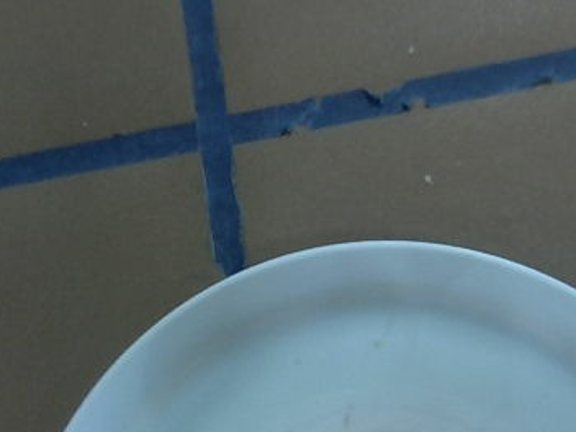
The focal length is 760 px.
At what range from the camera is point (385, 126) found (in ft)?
0.737

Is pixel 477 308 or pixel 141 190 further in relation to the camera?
pixel 141 190

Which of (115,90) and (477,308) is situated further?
(115,90)

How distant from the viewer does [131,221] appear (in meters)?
0.231

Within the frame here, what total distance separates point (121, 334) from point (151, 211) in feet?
0.123

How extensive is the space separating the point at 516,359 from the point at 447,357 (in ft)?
0.059

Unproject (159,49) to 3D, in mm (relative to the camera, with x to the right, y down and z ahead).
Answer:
(-40, -52, 243)

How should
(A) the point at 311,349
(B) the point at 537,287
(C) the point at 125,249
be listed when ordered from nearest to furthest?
1. (B) the point at 537,287
2. (A) the point at 311,349
3. (C) the point at 125,249

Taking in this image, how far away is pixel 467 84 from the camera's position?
0.733ft

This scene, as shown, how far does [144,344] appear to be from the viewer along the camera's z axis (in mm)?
202

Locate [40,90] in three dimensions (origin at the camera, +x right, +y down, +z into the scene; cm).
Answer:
(-7.9, -4.0, 24.7)

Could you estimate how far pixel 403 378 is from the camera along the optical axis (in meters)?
0.204

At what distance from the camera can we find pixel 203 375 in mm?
210

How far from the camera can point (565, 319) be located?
18.9 centimetres

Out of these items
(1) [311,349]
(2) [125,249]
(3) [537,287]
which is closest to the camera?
(3) [537,287]

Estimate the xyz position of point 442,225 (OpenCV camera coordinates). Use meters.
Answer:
(0.044, 0.003, 0.215)

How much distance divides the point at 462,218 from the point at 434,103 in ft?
0.117

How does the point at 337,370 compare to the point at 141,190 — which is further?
the point at 141,190

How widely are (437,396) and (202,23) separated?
0.135 meters

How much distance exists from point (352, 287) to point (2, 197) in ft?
0.379

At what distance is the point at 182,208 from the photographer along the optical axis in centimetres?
23.0

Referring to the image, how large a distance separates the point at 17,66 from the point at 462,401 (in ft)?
0.570

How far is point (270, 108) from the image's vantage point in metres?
0.232
